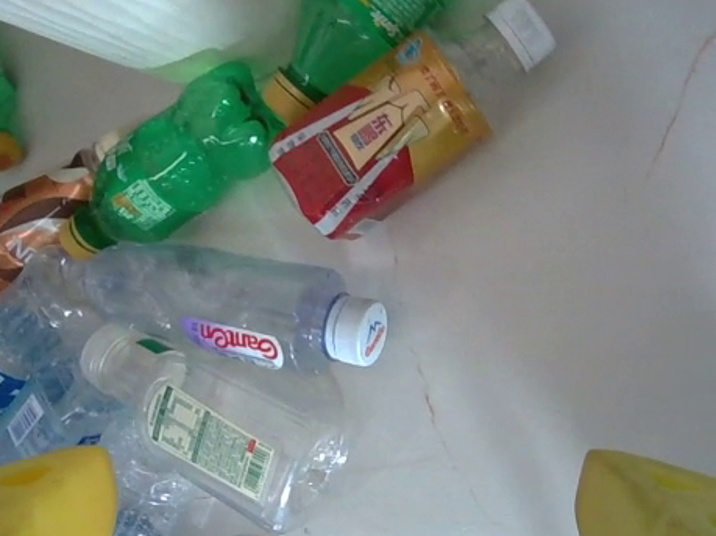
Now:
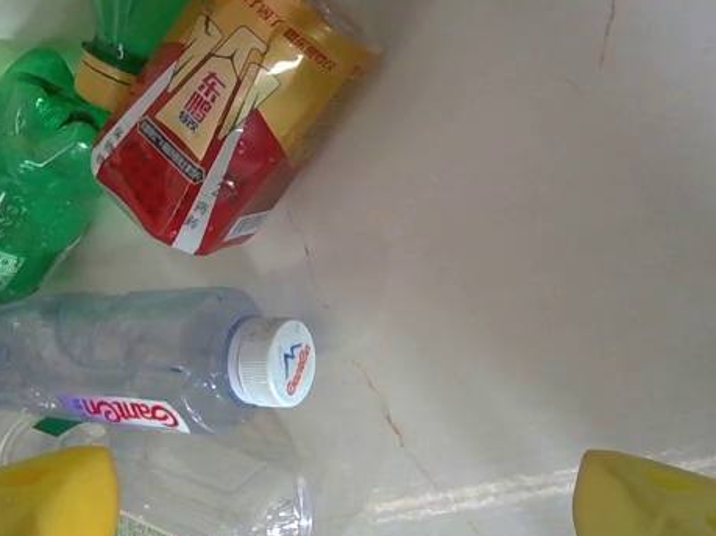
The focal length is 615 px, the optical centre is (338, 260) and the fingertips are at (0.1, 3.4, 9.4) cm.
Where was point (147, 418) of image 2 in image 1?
[252, 348]
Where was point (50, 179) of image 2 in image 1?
[222, 156]
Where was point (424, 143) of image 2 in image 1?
[507, 202]
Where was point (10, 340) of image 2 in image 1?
[148, 268]
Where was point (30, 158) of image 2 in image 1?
[217, 136]
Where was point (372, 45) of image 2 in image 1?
[492, 125]
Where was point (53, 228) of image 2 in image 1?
[205, 193]
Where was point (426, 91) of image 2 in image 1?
[519, 166]
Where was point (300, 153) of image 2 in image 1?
[420, 185]
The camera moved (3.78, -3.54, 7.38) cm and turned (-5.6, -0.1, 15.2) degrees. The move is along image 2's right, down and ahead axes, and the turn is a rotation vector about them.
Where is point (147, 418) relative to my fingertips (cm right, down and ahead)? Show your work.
Match in image 1: (252, 348)
Lens distortion: small
With the camera's turn undone = (252, 348) rotated by (5.6, 0.1, -15.2) degrees = (272, 307)
Shift in x = 272 - 147 = 125 px
Pixels from centre = 272 - 338 = -66 px
Depth = (focal length * move right - pixels from centre * move ahead) / shift = (615 * 3.78 - (-66) * 7.38) / 125 = (2324.7 - (-487.08)) / 125 = 2811.78 / 125 = 22.5 cm
Right of the camera = (x - centre x) * depth / focal length = (147 - 338) * 22.5 / 615 = -7.0 cm
Down from the camera = (y - centre y) * depth / focal length = (418 - 260) * 22.5 / 615 = 5.8 cm
From the fingertips = (right, down, depth) - fingertips = (-7.0, 5.8, 22.5) - (0.1, 3.4, 9.4) = (-7.1, 2.4, 13.1) cm
Would the fingertips close on that exact spot? no
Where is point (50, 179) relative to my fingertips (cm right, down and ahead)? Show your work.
Match in image 1: (222, 156)
Lens distortion: small
With the camera's turn undone = (222, 156) rotated by (5.6, 0.1, -15.2) degrees = (189, 129)
Shift in x = 189 - 50 = 139 px
Pixels from centre = 189 - 338 = -149 px
Depth = (focal length * move right - pixels from centre * move ahead) / shift = (615 * 3.78 - (-149) * 7.38) / 139 = (2324.7 - (-1099.62)) / 139 = 3424.32 / 139 = 24.6 cm
Right of the camera = (x - centre x) * depth / focal length = (50 - 338) * 24.6 / 615 = -11.5 cm
Down from the camera = (y - centre y) * depth / focal length = (179 - 260) * 24.6 / 615 = -3.2 cm
From the fingertips = (right, down, depth) - fingertips = (-11.5, -3.2, 24.6) - (0.1, 3.4, 9.4) = (-11.6, -6.6, 15.2) cm
Would the fingertips close on that exact spot? no
